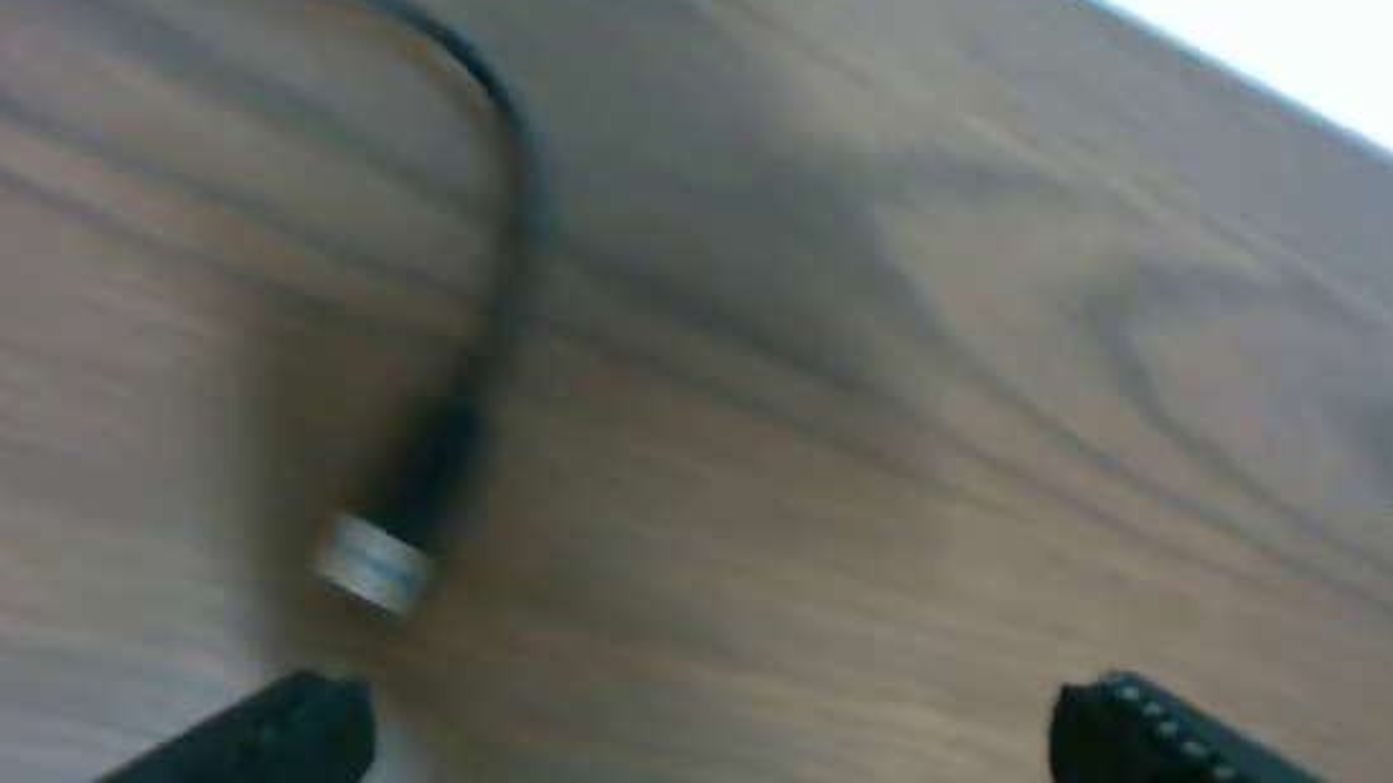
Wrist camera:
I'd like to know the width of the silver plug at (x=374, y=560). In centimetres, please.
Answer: The breadth of the silver plug at (x=374, y=560) is about 1.3 centimetres.
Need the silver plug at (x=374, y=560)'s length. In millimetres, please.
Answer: The real-world length of the silver plug at (x=374, y=560) comes to approximately 19 millimetres.
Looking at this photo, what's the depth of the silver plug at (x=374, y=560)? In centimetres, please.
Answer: Seen from the camera, the silver plug at (x=374, y=560) lies at a depth of 15.8 centimetres.
